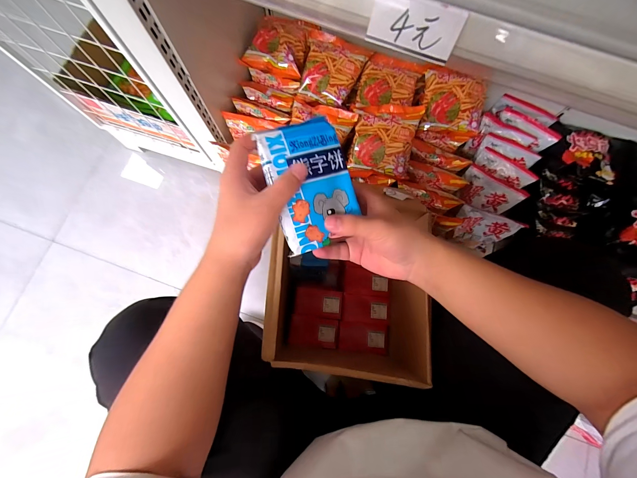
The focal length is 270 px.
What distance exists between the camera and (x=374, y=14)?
230 millimetres

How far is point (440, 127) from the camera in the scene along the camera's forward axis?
1.907ft

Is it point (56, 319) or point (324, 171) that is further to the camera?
point (56, 319)

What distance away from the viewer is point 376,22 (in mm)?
234

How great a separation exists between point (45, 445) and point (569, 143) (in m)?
1.635

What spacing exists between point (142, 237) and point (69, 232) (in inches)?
7.69

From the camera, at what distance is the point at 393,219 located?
28.7 cm

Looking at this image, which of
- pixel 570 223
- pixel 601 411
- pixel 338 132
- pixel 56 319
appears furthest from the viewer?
pixel 56 319

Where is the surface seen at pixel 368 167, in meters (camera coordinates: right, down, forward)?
(0.103, -0.148, 0.555)

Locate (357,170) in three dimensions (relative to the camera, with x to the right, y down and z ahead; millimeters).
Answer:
(83, -144, 570)

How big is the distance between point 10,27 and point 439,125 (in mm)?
786

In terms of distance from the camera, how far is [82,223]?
78.0 cm

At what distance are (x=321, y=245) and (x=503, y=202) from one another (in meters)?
0.530

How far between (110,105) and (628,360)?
3.058 feet

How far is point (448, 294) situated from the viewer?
0.956ft

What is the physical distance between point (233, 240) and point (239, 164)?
8.1cm

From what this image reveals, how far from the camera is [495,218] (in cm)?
58.4

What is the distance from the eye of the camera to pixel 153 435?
253 millimetres

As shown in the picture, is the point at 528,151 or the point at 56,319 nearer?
the point at 528,151

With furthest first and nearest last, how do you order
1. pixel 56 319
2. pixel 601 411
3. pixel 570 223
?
pixel 56 319, pixel 570 223, pixel 601 411

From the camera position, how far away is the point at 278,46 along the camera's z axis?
1.850ft

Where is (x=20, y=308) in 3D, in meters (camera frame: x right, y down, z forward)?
(-0.831, 0.192, 0.748)

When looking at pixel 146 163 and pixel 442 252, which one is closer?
pixel 442 252
